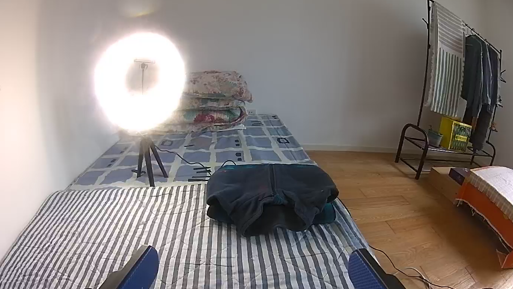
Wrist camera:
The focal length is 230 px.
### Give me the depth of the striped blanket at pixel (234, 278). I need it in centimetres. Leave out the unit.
43.5

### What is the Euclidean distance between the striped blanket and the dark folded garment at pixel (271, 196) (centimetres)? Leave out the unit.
23.2

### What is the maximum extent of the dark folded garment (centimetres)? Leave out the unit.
34.8

